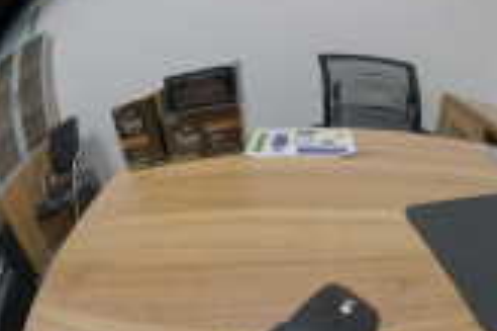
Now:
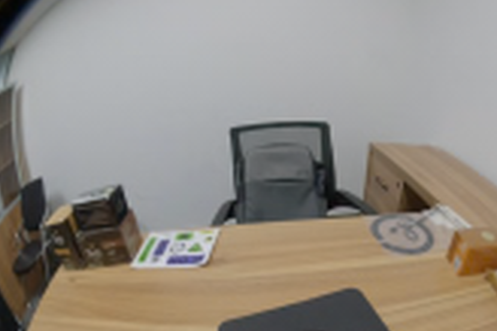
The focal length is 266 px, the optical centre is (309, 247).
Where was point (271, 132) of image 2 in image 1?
[360, 63]
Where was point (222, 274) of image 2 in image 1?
[377, 165]
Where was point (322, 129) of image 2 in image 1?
[410, 69]
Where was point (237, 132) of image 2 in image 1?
[326, 59]
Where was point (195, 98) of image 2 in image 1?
[261, 33]
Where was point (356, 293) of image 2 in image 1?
out of view
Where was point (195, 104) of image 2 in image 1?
[261, 39]
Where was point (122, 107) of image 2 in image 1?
[177, 41]
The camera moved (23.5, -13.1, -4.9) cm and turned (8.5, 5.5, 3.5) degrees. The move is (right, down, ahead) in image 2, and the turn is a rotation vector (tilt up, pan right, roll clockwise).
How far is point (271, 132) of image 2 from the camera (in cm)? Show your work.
Match in image 1: (360, 63)
Lens distortion: too large to triangulate
Estimated depth ≈ 103.6 cm
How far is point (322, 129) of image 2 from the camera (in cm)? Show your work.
Match in image 1: (410, 69)
Lens distortion: too large to triangulate
Estimated depth ≈ 108.1 cm
